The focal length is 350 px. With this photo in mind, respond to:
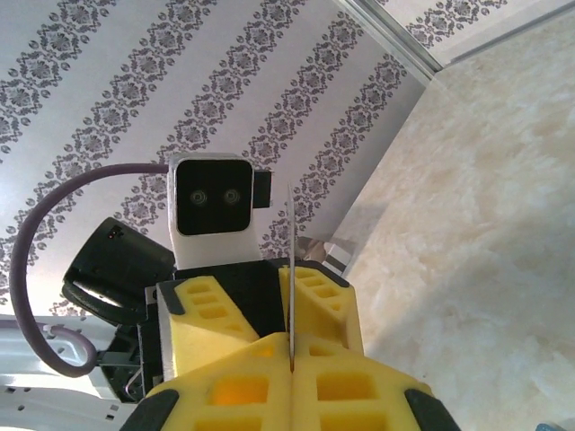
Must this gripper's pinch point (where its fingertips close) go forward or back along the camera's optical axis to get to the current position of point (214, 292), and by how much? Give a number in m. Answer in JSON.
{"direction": "forward", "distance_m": 0.059}

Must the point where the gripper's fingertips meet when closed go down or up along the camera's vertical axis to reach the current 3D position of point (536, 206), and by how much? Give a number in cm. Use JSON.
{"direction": "up", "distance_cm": 4.7}

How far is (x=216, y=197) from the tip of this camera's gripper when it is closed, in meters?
0.12

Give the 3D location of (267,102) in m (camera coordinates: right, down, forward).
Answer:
(-0.041, -0.237, 0.717)

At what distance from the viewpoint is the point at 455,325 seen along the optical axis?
34.5 centimetres

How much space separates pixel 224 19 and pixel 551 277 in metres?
0.68

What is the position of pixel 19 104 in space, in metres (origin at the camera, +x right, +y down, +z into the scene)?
(-0.465, -0.199, 0.606)

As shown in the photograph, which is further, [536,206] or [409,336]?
[409,336]

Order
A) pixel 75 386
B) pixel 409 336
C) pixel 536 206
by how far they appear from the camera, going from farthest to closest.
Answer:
pixel 409 336
pixel 536 206
pixel 75 386

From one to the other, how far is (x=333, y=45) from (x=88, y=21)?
46.6 centimetres

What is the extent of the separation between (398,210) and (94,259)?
44.7 centimetres

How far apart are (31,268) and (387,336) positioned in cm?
62.5

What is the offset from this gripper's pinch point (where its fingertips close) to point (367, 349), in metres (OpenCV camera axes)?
(0.097, 0.125, 0.341)

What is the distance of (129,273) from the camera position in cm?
23.8

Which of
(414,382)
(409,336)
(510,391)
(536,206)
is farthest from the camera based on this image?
(409,336)

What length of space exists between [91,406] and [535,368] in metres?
0.41

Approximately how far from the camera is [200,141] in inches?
27.18

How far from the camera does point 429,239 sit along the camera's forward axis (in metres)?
0.45

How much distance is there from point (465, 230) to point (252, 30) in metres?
0.55

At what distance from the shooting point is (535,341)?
27.5 cm

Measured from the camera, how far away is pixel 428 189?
20.49 inches

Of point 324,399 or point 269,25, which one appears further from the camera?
point 269,25

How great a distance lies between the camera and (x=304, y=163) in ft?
2.46

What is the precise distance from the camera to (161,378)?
178mm

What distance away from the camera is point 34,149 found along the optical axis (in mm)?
617

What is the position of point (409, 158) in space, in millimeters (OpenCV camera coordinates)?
(215, -108, 624)

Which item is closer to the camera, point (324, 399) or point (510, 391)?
point (324, 399)
